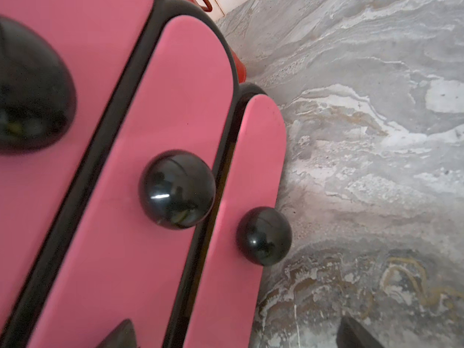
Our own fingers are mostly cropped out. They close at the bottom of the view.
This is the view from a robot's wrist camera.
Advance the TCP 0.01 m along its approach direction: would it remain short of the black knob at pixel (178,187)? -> yes
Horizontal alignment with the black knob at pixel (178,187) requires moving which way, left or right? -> left
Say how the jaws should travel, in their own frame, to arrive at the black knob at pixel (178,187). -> left: 0.024 m, up: 0.047 m, forward: 0.022 m
